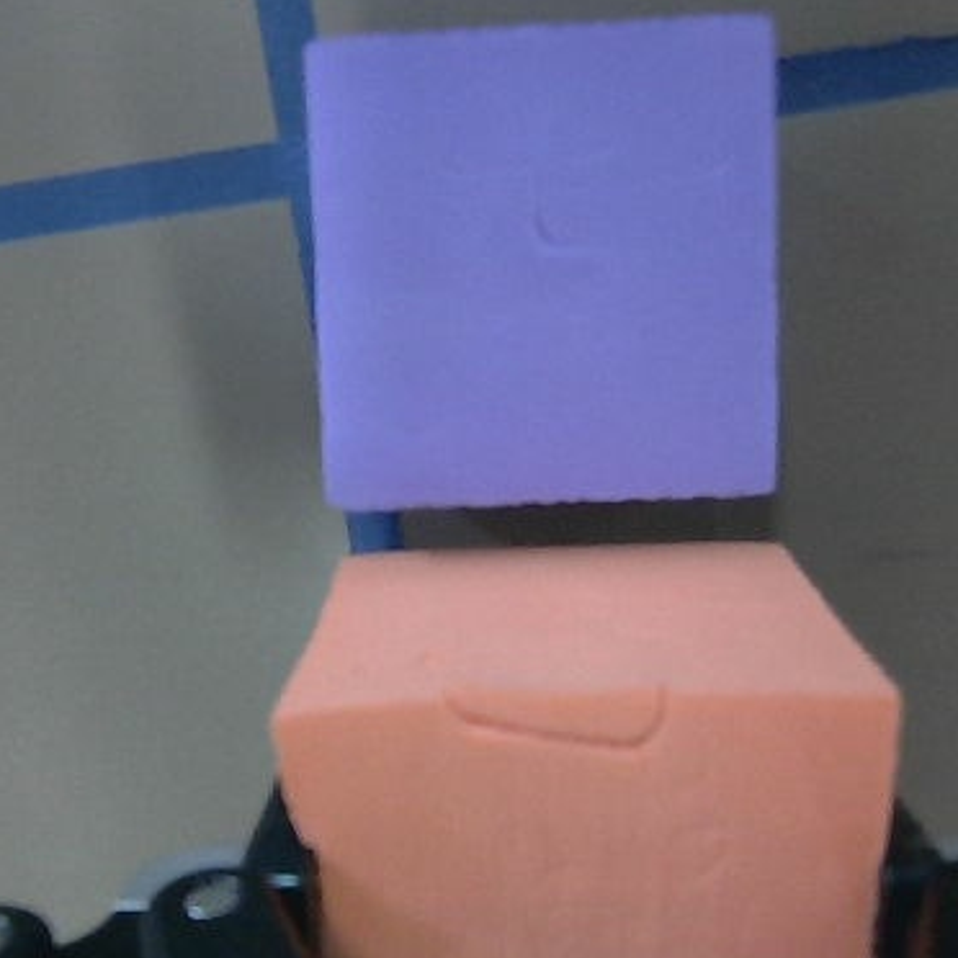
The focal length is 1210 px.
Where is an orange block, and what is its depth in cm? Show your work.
Position in the image: (588, 779)
Opposite edges: (297, 822), (887, 822)
Span in the image = 887 - 297 = 590 px
True span ≈ 5.3 cm
Depth = focal length * true span / span in the image = 1210 * 5.3 / 590 = 10.9 cm
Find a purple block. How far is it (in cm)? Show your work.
Position in the image: (544, 202)
Opposite edges: (538, 29), (558, 500)
Span in the image = sqrt((558 - 538)^2 + (500 - 29)^2) = 471 px
True span ≈ 5.9 cm
Depth = focal length * true span / span in the image = 1210 * 5.9 / 471 = 15.2 cm
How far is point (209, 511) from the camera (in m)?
0.225
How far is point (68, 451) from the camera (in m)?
0.224
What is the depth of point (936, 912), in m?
0.104
